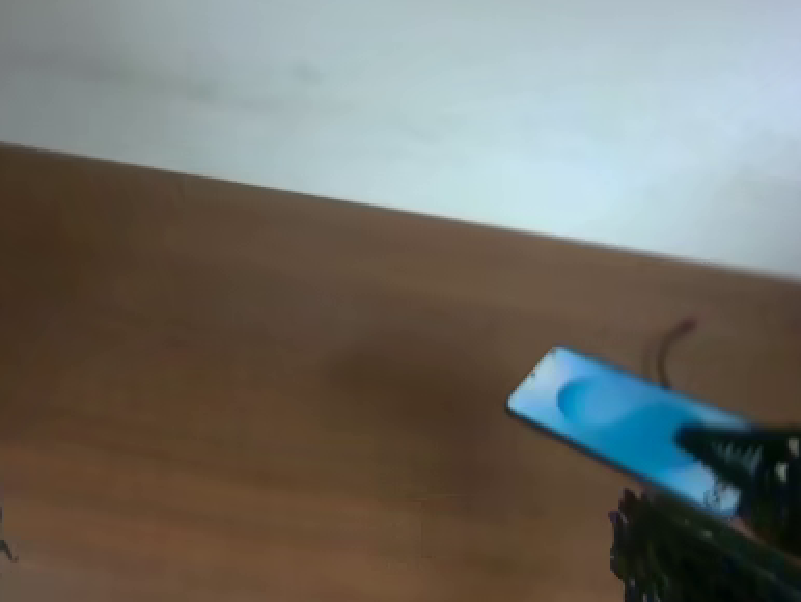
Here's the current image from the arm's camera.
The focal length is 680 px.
remaining stroke from the jaw tips to the phone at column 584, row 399 (cm)	32.7
the phone horizontal side vs hand	right
